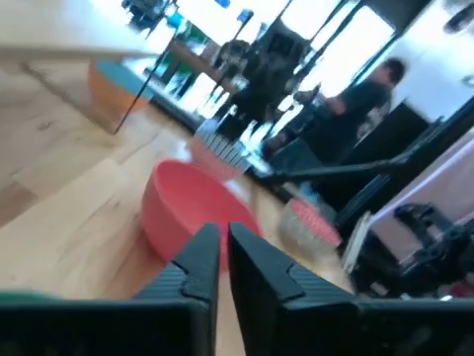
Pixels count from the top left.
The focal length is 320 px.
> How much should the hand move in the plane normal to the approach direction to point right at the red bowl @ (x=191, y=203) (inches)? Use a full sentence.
It's 0.6 in left and 4.5 in down in the gripper's frame.
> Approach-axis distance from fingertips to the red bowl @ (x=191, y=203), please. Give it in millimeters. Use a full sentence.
The remaining forward travel before the fingers are even with the red bowl @ (x=191, y=203) is 290 mm.
